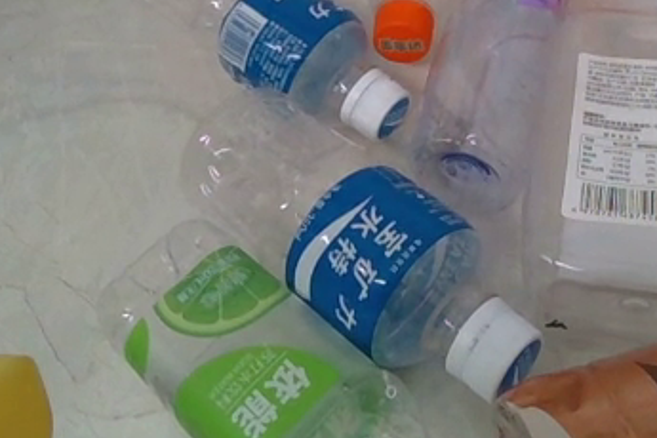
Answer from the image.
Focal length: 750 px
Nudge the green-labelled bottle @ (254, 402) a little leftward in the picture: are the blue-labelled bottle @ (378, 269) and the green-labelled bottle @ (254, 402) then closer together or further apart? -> further apart
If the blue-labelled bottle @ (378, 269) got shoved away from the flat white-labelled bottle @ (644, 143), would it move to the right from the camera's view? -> no
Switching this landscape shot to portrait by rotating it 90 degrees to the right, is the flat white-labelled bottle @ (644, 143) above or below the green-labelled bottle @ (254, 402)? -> below
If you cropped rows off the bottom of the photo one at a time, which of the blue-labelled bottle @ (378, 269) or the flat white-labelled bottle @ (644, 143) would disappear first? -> the blue-labelled bottle
